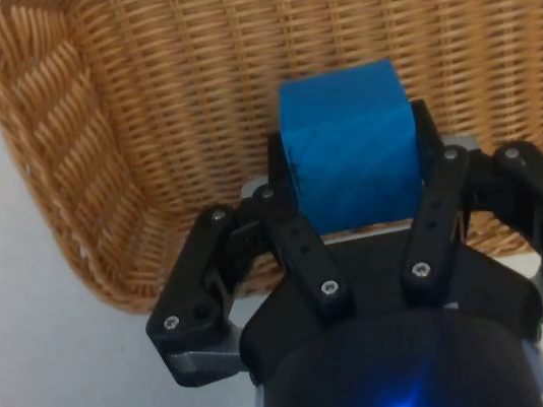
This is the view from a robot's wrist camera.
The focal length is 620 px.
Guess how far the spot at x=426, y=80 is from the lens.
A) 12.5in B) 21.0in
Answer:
A
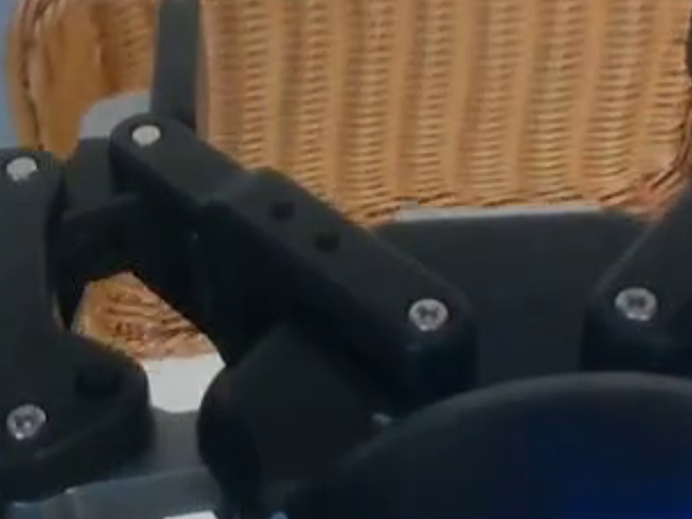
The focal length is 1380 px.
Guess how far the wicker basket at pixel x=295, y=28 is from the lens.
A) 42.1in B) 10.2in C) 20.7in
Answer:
C
